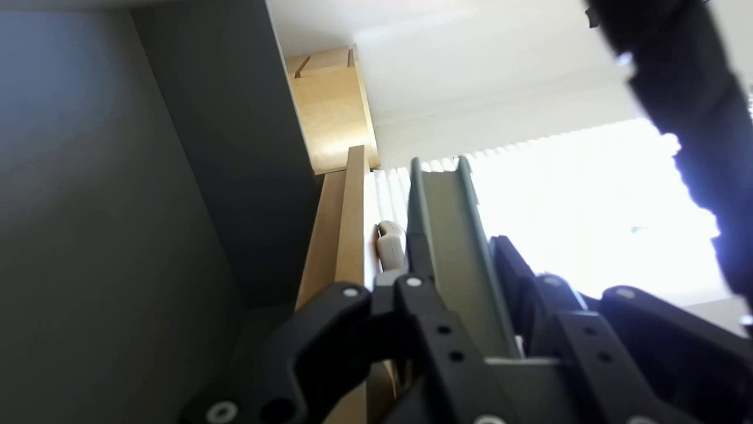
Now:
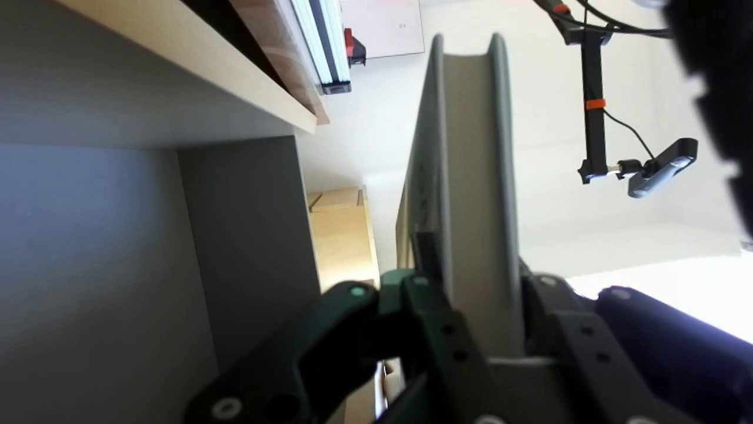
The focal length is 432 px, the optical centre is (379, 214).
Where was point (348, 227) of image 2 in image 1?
[340, 91]
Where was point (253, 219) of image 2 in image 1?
[229, 89]
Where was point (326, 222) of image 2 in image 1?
[315, 87]
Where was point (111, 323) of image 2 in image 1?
[95, 205]
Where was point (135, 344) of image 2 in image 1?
[126, 224]
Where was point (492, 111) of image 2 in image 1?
moved
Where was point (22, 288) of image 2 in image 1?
out of view
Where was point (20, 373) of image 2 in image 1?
[8, 260]
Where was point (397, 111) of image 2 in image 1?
out of view
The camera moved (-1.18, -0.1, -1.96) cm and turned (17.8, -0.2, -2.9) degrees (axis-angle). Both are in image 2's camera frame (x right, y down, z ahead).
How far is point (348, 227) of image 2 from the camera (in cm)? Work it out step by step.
In image 1: (340, 91)
Lens distortion: small
Without the rotation = (340, 91) rotated by (-17.8, 0.2, 2.9) degrees = (346, 227)
Disparity in x = 346 - 348 = -2 px, too small to triangulate
Estimated depth ≈ 189.1 cm
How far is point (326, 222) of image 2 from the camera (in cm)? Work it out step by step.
In image 1: (315, 87)
Lens distortion: small
Without the rotation = (315, 87) rotated by (-17.8, 0.2, 2.9) degrees = (322, 222)
Disparity in x = 322 - 326 = -4 px, too small to triangulate
Estimated depth ≈ 187.8 cm
